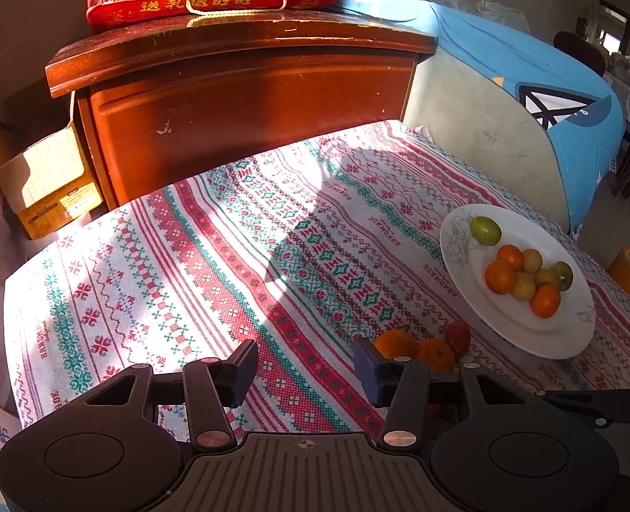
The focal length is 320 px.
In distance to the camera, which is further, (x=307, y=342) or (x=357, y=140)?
(x=357, y=140)

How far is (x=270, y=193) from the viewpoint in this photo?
30.5 centimetres

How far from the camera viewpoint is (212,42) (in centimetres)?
21.6

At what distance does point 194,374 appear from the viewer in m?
0.089

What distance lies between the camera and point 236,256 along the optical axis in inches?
9.96

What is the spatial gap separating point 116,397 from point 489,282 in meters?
0.275

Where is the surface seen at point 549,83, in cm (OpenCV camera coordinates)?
(29.6, -22.2, 27.6)

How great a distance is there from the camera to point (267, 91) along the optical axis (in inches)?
11.76

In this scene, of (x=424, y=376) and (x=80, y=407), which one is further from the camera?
(x=424, y=376)

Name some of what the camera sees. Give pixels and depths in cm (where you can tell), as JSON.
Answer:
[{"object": "dark wooden cabinet", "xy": [243, 102], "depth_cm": 29.2}, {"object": "blue cover", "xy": [563, 81]}, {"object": "cardboard box", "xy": [47, 187], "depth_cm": 28.8}, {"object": "loose oranges", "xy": [397, 345], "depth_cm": 18.7}, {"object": "red snack bag", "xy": [208, 0]}]

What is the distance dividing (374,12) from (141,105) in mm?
435

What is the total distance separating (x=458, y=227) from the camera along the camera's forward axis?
301 mm

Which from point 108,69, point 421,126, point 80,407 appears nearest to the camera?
point 80,407

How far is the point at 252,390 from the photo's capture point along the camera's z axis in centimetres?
18.1

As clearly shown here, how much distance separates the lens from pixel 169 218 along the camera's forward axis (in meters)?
0.268

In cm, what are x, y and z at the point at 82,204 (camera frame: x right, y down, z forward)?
(-33.1, -7.7, 36.2)

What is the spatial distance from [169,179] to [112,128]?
85 mm

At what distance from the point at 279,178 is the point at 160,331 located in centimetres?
19.4
